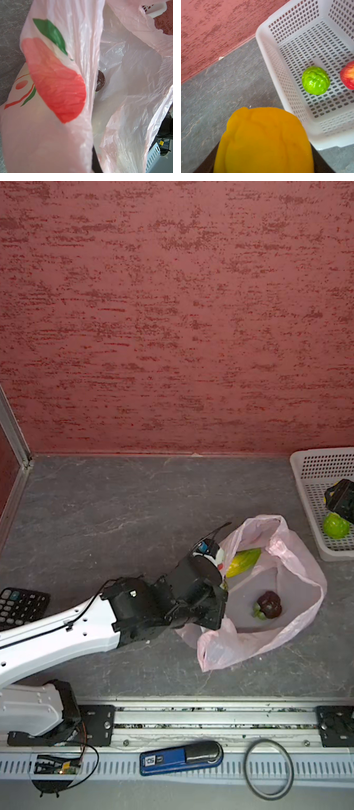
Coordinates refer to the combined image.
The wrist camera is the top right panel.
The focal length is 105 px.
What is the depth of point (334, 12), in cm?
31.6
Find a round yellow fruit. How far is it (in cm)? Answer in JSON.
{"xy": [264, 139], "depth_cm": 6.7}
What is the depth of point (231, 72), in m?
0.495
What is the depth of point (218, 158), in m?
0.063
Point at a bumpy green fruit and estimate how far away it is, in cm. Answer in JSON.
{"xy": [315, 80], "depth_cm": 25.5}
